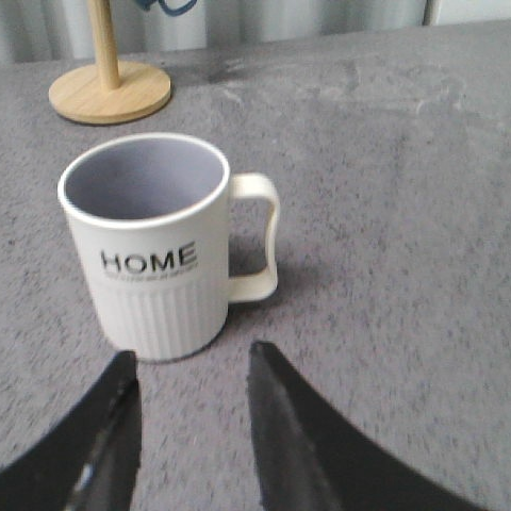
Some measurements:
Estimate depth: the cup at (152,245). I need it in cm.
21.7cm

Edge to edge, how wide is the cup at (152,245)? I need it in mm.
99mm

